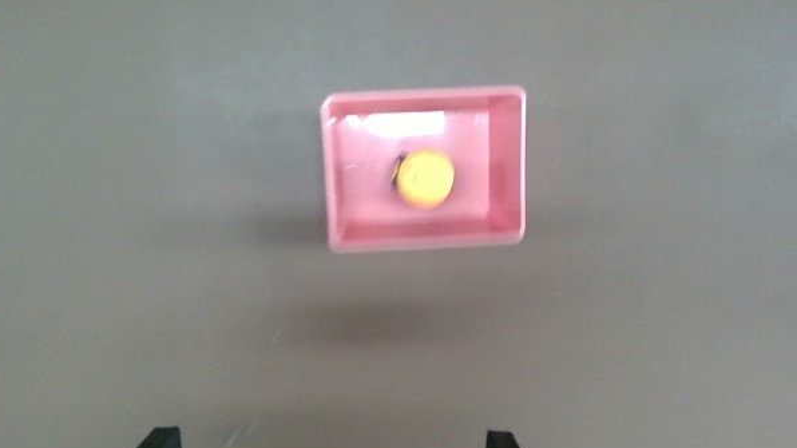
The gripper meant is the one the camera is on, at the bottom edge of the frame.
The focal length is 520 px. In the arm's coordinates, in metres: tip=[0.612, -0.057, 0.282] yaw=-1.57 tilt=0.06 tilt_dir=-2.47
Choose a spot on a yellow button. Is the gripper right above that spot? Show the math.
Yellow button: pixel (424, 181)
Where the gripper would land: (344, 271)
Gap right in the image ≈ 0.057 m
Gap up in the image ≈ 0.079 m
Image right, in the arm's axes = (cos(yaw), sin(yaw)) = (cos(-1.57), sin(-1.57)) = (0.001, -1.000)
Image up, in the arm's axes = (-sin(yaw), cos(yaw)) = (1.000, 0.001)
Move = gap right × image right + gap up × image up = 0.057 × (0.001, -1.000) + 0.079 × (1.000, 0.001) = (0.079, -0.057) m
Goal = tip + move = (0.612, -0.057) + (0.079, -0.057) = (0.691, -0.114) m
Length of the move = √(0.079² + (-0.057)²) = 0.097 m
Lined up (within 0.02 m)? 0.097 ≥ 0.02, so no
